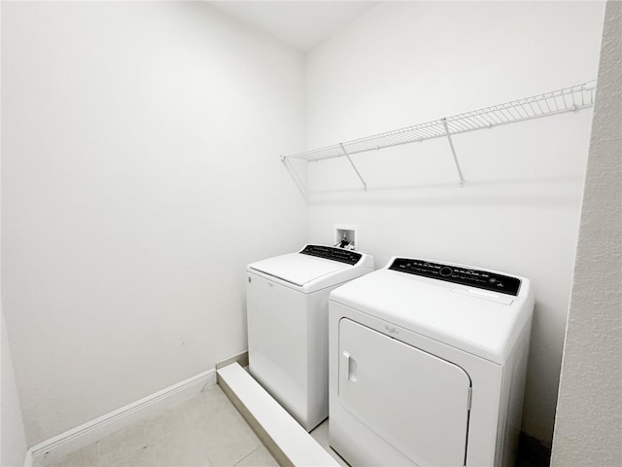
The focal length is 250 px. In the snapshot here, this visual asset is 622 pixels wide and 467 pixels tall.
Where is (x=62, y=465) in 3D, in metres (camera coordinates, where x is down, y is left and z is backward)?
(1.24, 1.33, -1.33)

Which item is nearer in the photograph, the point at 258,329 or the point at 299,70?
the point at 258,329

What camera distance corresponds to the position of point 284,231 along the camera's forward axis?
229cm

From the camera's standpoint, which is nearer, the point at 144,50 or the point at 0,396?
the point at 0,396

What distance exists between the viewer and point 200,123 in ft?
5.74

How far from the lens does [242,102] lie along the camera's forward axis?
1945mm

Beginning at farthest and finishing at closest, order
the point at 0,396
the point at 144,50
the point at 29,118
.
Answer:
the point at 144,50, the point at 29,118, the point at 0,396

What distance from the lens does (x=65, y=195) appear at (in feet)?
4.33

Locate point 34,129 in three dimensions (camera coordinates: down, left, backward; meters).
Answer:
(-0.51, 1.37, -1.23)

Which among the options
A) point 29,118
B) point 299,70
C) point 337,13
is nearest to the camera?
point 29,118

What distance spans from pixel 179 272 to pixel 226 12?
191cm

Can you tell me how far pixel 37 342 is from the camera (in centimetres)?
130

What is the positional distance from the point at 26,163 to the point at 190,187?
76cm

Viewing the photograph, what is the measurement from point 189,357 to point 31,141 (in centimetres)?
155

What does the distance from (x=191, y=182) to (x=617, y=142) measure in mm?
1894

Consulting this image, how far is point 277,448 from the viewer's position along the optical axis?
4.42 ft

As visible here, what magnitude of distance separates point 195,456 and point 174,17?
8.72 ft

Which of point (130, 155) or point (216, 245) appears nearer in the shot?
point (130, 155)

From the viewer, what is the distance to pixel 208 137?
179cm

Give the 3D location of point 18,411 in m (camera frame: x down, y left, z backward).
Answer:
(0.88, 1.45, -1.23)

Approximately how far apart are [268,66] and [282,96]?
0.24 m

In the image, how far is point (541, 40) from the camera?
3.82 ft

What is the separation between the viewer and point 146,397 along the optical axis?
164cm
